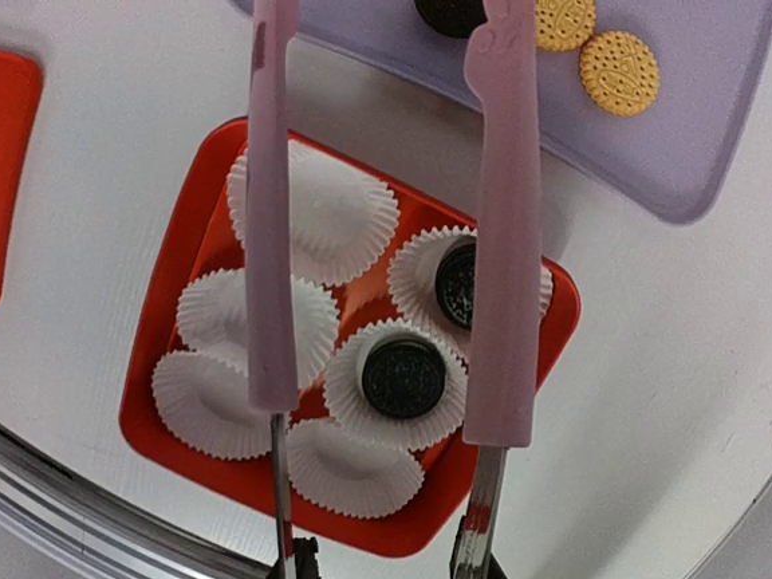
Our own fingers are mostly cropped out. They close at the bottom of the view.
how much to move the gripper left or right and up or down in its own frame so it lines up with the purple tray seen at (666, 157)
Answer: right by 16.6 cm, up by 7.6 cm
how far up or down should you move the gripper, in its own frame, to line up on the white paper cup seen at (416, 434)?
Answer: down by 8.0 cm
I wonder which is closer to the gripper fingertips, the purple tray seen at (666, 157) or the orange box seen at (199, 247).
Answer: the orange box
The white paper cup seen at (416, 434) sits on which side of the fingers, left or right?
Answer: right
